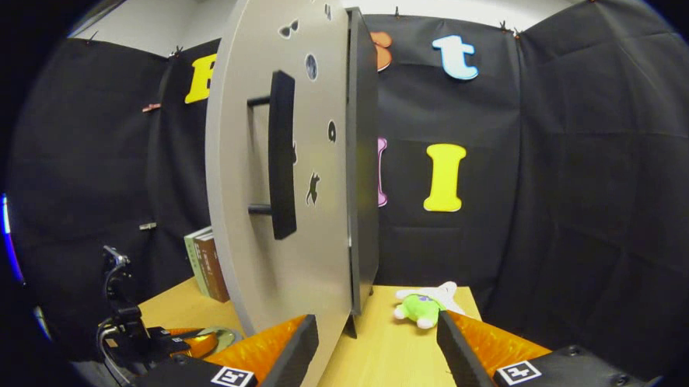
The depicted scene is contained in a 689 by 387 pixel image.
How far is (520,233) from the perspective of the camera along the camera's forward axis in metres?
0.800

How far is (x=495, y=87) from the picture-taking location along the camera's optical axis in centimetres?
79.6

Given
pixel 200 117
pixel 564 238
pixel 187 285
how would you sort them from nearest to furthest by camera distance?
pixel 564 238 → pixel 187 285 → pixel 200 117

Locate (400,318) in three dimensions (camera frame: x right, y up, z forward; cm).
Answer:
(15.0, -40.4, 61.3)

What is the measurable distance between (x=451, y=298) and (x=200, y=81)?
136.0 cm

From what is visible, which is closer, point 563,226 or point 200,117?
point 563,226

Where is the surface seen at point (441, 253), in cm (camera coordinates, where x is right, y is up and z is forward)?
(39.4, -28.1, 93.5)

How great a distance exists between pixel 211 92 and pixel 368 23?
106.0 centimetres

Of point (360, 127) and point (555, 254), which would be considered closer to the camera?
point (360, 127)

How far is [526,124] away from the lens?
76.9cm

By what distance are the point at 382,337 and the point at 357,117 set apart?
60.6 centimetres

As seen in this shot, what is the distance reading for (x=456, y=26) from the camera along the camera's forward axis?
2.558ft

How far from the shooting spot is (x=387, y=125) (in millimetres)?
910

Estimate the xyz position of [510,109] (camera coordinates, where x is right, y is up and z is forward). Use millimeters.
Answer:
(664, 402, 796)

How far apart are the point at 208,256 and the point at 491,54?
133.5 cm

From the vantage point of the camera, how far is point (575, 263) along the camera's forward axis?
497mm

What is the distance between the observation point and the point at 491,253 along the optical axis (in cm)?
89.7

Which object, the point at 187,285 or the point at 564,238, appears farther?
the point at 187,285

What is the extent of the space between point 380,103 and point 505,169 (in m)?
0.580

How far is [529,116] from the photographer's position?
29.06 inches

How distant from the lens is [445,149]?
88.1cm

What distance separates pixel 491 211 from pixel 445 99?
1.792ft

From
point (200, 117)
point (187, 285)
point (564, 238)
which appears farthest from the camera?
point (200, 117)
